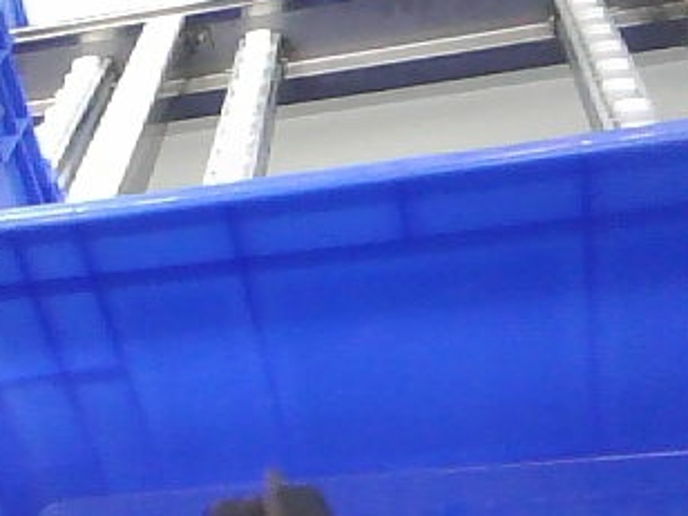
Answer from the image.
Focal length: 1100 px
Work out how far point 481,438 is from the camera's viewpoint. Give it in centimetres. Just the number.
50.6
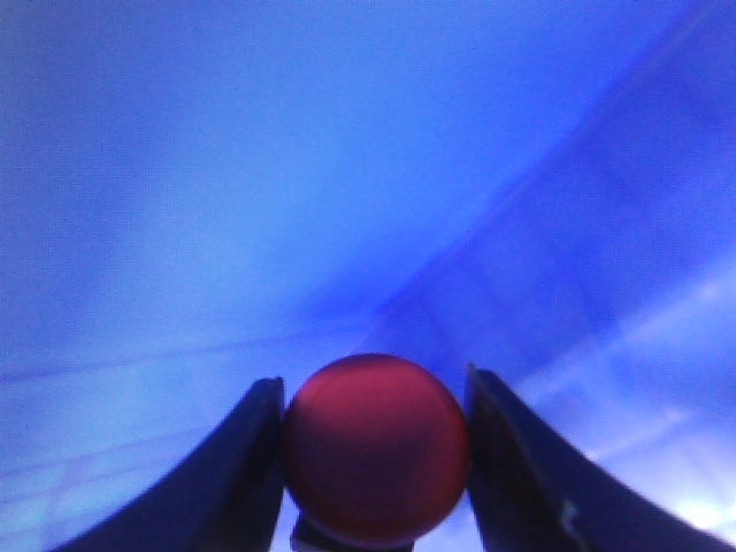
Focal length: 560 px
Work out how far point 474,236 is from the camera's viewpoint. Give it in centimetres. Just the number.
16.0
